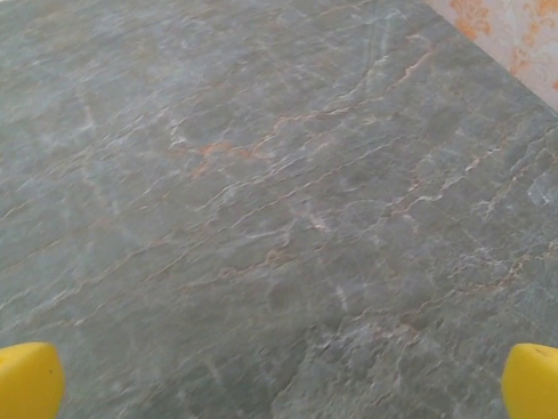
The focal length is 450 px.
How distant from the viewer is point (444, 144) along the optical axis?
0.830ft

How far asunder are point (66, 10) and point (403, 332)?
0.374 m

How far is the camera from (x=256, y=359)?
0.182 metres

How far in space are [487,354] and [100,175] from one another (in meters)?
0.212

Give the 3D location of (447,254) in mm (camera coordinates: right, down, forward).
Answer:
(79, 21, 208)

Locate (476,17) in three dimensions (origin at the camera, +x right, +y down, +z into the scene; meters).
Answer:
(0.175, -0.170, 0.387)

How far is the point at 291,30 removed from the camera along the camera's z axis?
338 mm

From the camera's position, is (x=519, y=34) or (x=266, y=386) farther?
(x=519, y=34)

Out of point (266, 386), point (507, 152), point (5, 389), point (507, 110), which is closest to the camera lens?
point (5, 389)

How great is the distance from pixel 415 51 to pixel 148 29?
0.206m

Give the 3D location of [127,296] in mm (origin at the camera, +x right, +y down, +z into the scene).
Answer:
(-68, 39, 202)

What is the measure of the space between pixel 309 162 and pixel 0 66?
0.815 feet

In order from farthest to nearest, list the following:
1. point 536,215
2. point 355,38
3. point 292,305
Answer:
point 355,38, point 536,215, point 292,305

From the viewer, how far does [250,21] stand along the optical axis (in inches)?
13.75

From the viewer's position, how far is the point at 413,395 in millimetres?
170

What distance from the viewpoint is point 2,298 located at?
20.4cm

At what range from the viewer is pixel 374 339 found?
18.4cm

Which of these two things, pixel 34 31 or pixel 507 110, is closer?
pixel 507 110

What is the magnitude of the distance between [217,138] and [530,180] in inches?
6.86

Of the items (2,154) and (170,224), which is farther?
(2,154)

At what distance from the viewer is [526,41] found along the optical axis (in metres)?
0.343

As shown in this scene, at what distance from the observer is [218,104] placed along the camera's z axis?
0.285 meters

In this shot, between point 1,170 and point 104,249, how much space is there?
94 mm
